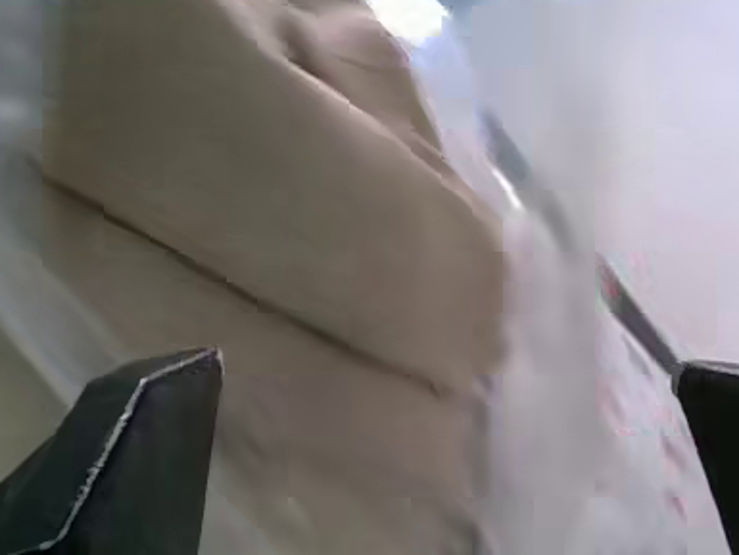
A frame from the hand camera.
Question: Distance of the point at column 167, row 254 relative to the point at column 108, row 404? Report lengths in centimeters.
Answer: Approximately 8.9 cm.

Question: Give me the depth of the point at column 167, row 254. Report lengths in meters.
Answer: Approximately 0.160 m.

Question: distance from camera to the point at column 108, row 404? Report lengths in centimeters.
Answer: Approximately 7.5 cm.

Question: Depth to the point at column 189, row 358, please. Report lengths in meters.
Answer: Approximately 0.094 m.

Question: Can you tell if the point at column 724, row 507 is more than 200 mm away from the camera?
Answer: No.

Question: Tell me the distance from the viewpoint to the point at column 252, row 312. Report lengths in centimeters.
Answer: Approximately 16.9 cm.

